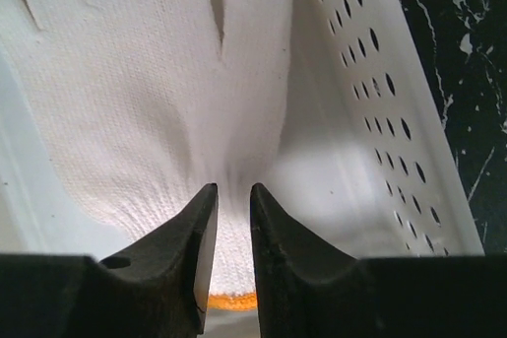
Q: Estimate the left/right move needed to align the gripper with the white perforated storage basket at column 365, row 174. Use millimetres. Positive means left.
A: -64
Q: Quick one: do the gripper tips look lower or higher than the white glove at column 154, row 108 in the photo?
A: lower
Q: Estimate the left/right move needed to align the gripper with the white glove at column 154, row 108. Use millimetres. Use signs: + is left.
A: 39
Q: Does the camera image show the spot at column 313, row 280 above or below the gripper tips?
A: below
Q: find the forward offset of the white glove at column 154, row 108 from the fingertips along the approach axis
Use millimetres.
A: 49
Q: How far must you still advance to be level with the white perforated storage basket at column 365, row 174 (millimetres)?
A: 29
